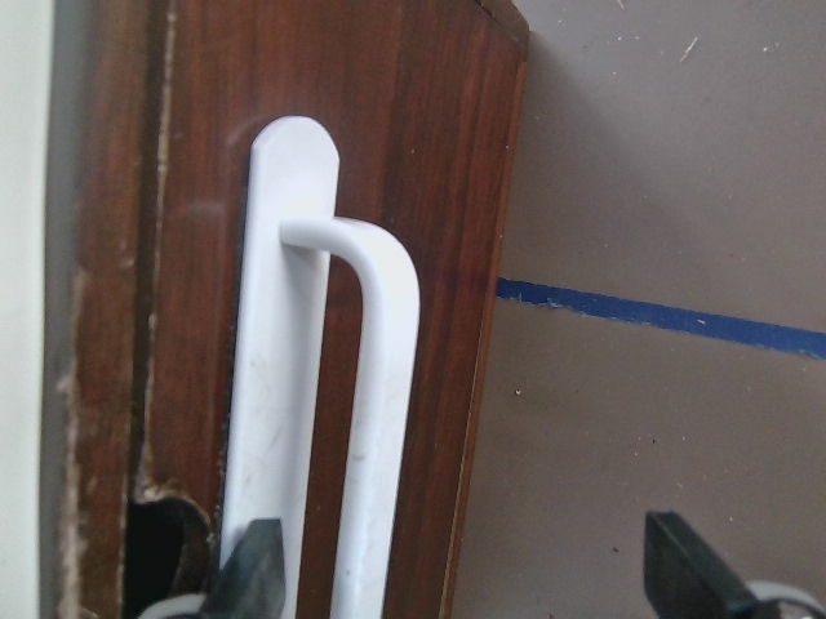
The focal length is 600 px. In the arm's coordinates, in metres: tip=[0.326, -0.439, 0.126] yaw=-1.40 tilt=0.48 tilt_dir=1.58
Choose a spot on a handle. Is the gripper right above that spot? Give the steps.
Handle: at (293, 231)
Where the gripper would land: (572, 428)
Error right in the image ~ -0.020 m
Error up in the image ~ 0.078 m
Image right, in the arm's axes = (cos(yaw), sin(yaw)) = (cos(-1.40), sin(-1.40)) = (0.170, -0.985)
Image up, in the arm's axes = (-sin(yaw), cos(yaw)) = (0.985, 0.170)
Move = error right * image right + error up * image up = -0.020 * (0.170, -0.985) + 0.078 * (0.985, 0.170) = (0.073, 0.033) m
New position = tip + move = (0.326, -0.439) + (0.073, 0.033) = (0.399, -0.406) m
Distance to move = sqrt(0.073**2 + 0.033**2) = 0.080 m
Lined up (within 0.02 m)? 0.080 >= 0.02, so no
